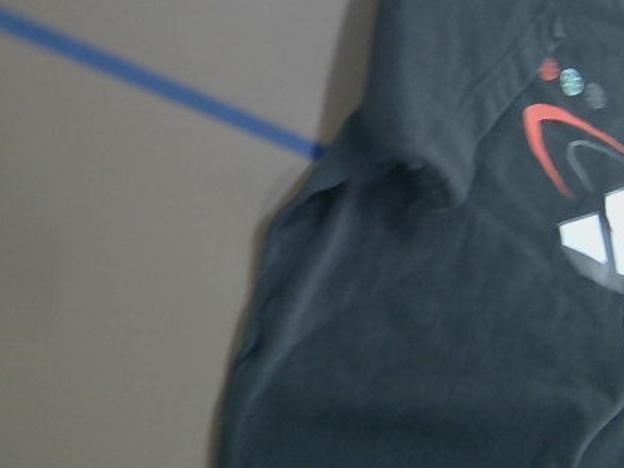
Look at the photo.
> camera to pixel (332, 447) longer than camera to pixel (36, 260)? (Y/N)
Y
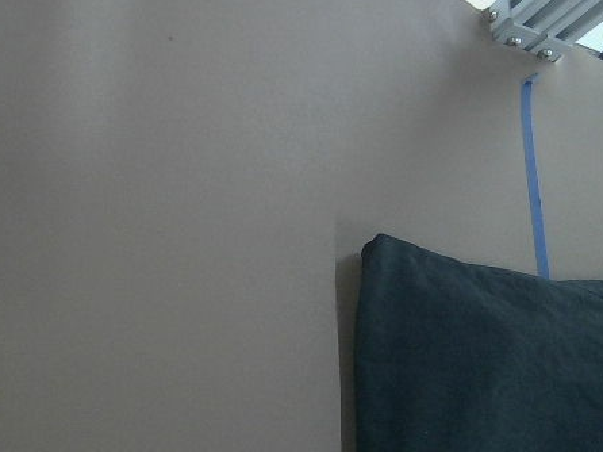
> camera to pixel (506, 232) longer than camera to pixel (73, 102)? (Y/N)
Y
